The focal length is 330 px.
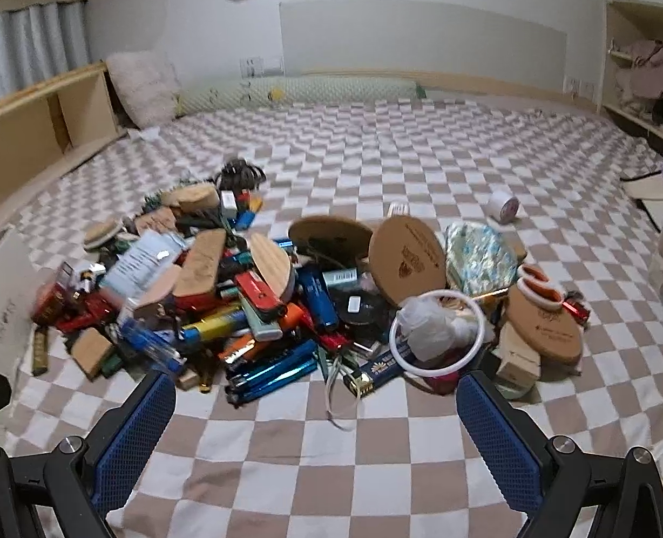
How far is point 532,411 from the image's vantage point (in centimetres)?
21.8

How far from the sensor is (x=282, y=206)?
1.669 ft

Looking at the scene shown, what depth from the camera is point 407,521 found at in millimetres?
166

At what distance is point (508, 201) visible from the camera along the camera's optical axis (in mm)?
425

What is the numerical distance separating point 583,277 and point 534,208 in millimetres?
171

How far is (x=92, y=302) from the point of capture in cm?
30.9

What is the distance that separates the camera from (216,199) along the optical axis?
0.478 metres

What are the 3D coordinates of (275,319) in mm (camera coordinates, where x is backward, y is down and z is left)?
(-263, 41, 45)

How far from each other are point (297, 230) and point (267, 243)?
35 millimetres

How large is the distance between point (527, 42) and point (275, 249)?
4.437 feet

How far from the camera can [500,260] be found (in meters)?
0.303

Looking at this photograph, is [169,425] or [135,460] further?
[169,425]

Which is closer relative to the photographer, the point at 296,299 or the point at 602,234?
the point at 296,299

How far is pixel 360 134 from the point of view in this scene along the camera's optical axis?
763 mm

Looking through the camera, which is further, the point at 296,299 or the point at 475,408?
the point at 296,299

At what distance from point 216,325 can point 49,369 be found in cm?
22.7

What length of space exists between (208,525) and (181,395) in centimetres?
12.2

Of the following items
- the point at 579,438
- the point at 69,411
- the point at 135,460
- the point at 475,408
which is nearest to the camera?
the point at 135,460

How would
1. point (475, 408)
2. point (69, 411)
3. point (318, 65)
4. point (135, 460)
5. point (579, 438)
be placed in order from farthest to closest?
1. point (318, 65)
2. point (69, 411)
3. point (579, 438)
4. point (475, 408)
5. point (135, 460)

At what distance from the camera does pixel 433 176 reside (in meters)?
0.565

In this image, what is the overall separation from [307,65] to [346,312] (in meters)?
1.141

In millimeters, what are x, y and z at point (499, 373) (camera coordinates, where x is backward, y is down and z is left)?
(-228, 80, -132)

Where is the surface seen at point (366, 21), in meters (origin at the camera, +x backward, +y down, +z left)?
(-0.968, -0.899, -0.139)
